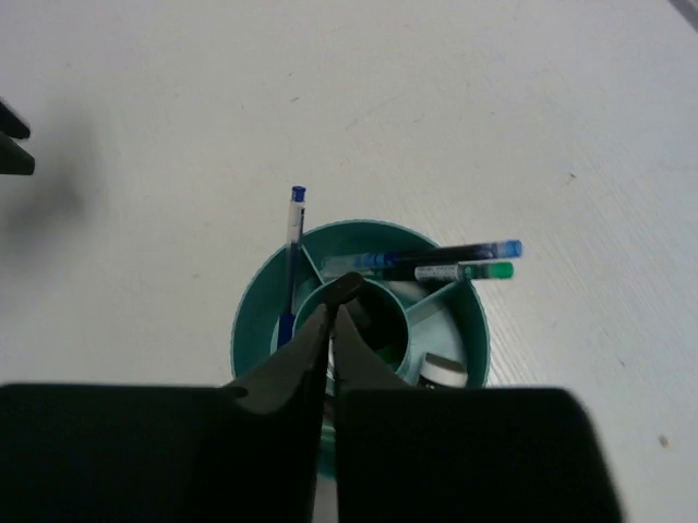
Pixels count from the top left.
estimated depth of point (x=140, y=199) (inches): 15.9
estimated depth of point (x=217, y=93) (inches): 16.9
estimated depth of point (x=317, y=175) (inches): 15.2
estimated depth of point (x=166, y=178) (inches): 16.0
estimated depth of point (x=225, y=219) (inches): 15.2
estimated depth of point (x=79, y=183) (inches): 16.5
